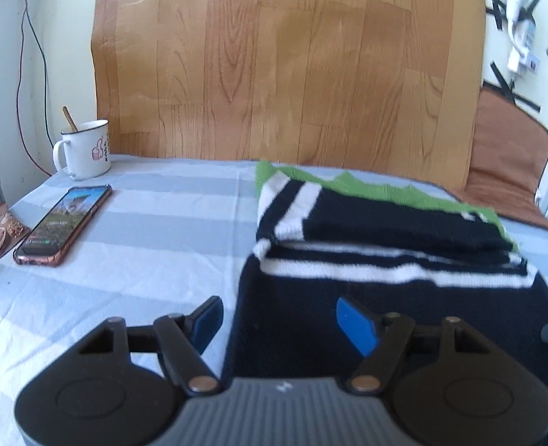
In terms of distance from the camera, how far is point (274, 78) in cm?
41.5

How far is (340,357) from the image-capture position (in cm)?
15.6

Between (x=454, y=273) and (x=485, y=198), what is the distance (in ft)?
1.11

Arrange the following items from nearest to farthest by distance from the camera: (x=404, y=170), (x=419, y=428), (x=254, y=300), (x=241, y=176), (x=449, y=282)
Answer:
(x=419, y=428)
(x=254, y=300)
(x=449, y=282)
(x=241, y=176)
(x=404, y=170)

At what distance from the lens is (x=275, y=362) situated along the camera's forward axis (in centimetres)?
15.0

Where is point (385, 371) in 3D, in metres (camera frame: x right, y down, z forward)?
(0.029, 0.038, 0.061)

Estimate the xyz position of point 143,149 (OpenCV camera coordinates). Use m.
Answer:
(-0.245, -0.140, 0.469)

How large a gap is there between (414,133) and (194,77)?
1.324 feet

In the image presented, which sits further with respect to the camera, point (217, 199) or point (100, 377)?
point (217, 199)

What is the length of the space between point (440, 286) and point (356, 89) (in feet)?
1.15

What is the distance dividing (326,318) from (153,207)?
8.98 inches

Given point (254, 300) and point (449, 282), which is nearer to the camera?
point (254, 300)

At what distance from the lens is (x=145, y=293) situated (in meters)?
0.19

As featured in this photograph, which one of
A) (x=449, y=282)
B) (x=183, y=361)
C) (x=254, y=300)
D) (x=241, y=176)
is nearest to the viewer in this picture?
(x=183, y=361)

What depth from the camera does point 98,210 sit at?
11.25 inches

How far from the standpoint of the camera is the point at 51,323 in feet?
0.49

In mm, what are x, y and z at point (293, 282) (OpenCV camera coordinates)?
(15, 46, 211)

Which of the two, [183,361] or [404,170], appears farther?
[404,170]

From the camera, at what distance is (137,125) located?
44.7cm

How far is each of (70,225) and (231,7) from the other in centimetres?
39.4

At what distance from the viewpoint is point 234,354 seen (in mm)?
151

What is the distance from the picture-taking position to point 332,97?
0.43 meters
